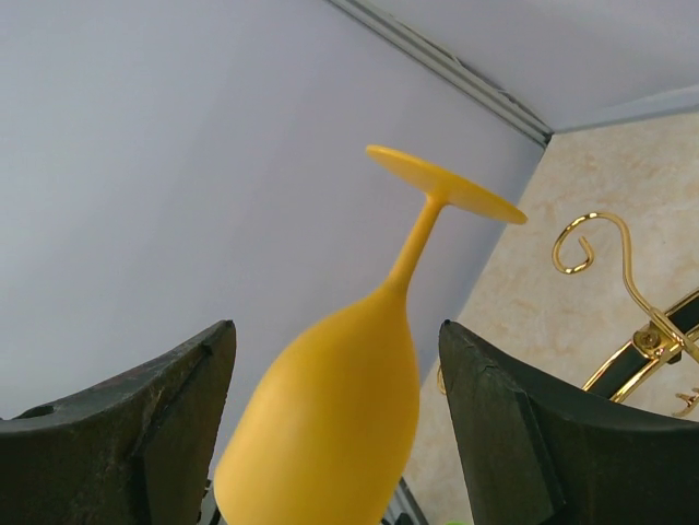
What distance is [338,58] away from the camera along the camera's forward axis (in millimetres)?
772

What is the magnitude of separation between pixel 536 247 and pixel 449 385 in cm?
66.3

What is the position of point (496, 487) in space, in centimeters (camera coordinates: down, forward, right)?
(4.8, 9.3, 3.2)

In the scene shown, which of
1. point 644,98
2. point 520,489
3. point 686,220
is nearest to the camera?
point 520,489

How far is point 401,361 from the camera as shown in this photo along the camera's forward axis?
0.189 meters

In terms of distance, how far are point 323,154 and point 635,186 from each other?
50.3cm

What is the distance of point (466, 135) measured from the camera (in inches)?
33.62

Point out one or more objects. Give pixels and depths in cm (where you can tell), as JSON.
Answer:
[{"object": "rack", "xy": [627, 254], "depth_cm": 54.7}, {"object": "yellow wine glass", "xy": [339, 405]}]

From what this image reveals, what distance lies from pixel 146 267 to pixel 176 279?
5.4cm

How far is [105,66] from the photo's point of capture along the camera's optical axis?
0.690m

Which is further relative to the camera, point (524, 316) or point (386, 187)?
point (386, 187)

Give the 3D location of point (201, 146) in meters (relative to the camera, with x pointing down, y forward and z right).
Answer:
(-0.209, 0.745, -0.258)

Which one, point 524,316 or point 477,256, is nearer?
point 524,316

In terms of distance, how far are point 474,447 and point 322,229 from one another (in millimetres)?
729

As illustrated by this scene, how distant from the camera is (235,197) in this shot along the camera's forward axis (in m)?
0.773

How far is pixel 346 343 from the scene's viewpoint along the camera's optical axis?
7.18 inches

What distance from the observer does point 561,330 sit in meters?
0.603

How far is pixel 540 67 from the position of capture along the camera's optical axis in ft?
2.314
